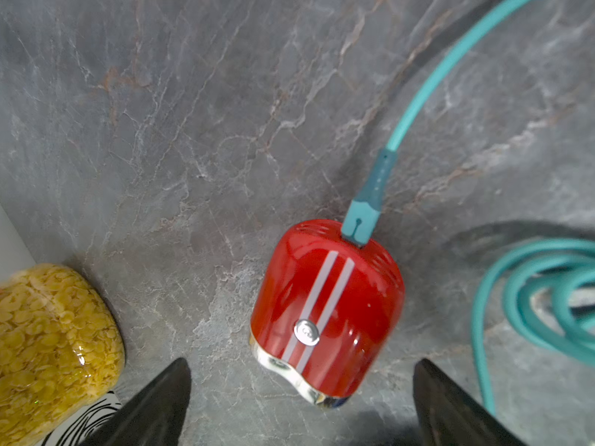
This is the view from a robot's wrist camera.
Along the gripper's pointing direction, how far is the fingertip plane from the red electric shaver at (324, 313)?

0.5 centimeters from the fingertips.

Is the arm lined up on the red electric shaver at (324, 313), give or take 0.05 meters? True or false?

true

